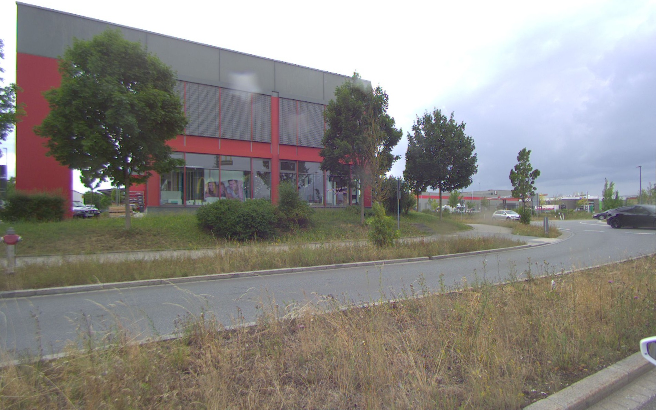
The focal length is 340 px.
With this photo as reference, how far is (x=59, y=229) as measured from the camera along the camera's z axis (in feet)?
44.9

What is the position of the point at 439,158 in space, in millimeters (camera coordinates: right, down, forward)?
(7550, -3264, 23325)

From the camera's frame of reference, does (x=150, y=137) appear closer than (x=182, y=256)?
No

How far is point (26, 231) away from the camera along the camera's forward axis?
13.1 m

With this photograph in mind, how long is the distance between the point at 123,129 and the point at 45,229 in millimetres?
5192

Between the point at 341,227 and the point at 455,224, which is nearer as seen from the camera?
the point at 341,227

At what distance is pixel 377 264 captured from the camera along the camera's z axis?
1019cm

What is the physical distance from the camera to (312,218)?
2034 cm

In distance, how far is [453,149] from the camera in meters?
23.0

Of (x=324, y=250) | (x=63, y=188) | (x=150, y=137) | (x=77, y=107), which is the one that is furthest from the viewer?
(x=63, y=188)

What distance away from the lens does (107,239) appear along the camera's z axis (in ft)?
43.3

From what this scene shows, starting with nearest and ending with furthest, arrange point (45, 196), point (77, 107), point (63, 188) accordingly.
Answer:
point (77, 107), point (45, 196), point (63, 188)

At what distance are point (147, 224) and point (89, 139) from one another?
4.53 meters

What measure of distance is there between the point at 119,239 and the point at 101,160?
9.96 ft

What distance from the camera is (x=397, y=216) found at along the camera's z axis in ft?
81.9

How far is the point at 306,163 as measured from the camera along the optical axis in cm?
3043

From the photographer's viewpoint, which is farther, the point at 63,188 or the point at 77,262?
the point at 63,188

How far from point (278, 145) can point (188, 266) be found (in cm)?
1776

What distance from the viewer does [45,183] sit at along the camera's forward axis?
18.6 meters

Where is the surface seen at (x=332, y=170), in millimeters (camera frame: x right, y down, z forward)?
(138, -2178, 20432)

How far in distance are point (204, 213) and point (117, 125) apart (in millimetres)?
4756

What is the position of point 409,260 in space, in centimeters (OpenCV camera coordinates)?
(255, 164, 1086)

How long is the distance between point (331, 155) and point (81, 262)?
14.4m
